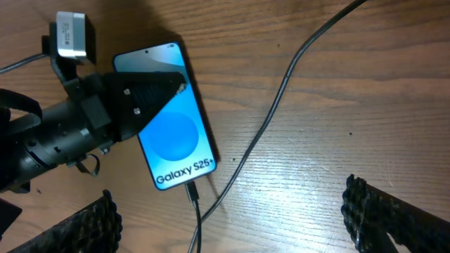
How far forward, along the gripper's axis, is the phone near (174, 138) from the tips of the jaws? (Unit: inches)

6.2 in.

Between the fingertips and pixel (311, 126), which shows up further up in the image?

Pixel (311, 126).

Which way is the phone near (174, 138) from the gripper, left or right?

Left.

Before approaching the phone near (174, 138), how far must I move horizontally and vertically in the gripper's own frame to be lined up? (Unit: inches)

2.2 in left, 2.0 in down.

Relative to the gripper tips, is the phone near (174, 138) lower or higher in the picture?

Higher.

